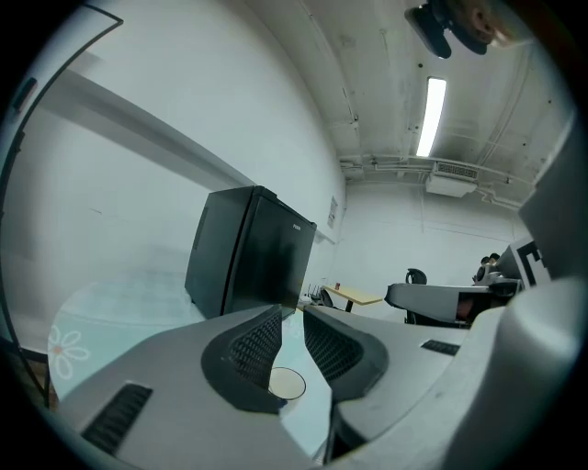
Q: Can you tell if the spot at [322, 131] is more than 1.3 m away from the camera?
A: Yep
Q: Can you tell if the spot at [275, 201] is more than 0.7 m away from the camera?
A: Nope
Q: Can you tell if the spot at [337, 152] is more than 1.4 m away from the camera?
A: Yep
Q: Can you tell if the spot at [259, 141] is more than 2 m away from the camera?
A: Nope
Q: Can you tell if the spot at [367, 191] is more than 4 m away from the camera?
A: Nope
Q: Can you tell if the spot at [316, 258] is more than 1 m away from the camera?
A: Yep
